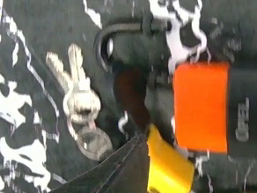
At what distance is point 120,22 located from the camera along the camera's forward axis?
0.621 feet

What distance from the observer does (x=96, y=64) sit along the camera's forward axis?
0.202 m

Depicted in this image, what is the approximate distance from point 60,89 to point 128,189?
0.360ft

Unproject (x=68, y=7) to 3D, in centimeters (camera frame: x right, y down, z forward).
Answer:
(-2.8, -4.3, 19.4)

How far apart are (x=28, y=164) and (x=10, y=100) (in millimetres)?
42

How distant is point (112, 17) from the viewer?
0.622 feet

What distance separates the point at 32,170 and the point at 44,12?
9.6cm

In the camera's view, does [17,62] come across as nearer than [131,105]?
No

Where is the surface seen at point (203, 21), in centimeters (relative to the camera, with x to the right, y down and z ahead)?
(3.6, -3.5, 17.7)

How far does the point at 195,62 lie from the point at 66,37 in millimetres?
66

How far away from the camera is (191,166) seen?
20.0 cm

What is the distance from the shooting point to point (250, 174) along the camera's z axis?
0.203 meters

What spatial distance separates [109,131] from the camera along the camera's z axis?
0.217 metres

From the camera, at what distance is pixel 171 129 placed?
0.204 meters

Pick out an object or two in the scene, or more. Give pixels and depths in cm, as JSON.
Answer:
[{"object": "yellow padlock", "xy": [167, 180], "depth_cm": 18.7}, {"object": "orange padlock", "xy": [202, 107], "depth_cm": 17.1}]

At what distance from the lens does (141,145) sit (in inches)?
5.44

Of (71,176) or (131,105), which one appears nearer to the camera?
(131,105)
